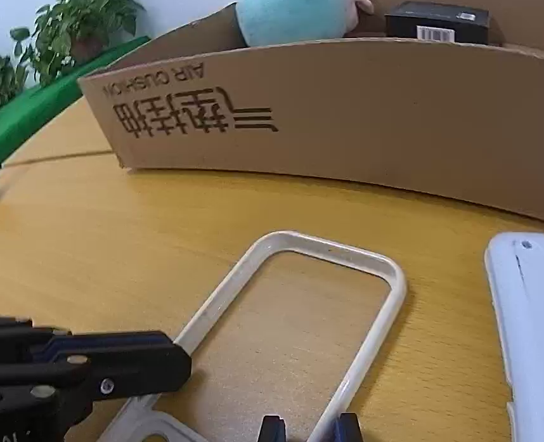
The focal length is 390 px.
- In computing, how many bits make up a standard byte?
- Eight bits
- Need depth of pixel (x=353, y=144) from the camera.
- 18.4 cm.
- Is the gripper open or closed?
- It's hard to be sure, because only parts of the black mechanism are in view.
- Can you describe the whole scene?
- A wooden table holds a pale, rounded rectangular frame, with black gripper parts at the left and bottom edges of the view. Behind it is a cardboard box with dark printing, containing a light blue object and a black box. A leafy plant and something green are in the background at the upper left.
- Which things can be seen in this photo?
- There is a cardboard box with a light blue object and a small black box in it, a white rounded frame, a white object at the right edge, a potted plant, and parts of a black gripper.
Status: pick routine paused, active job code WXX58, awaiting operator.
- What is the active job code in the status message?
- WXX58
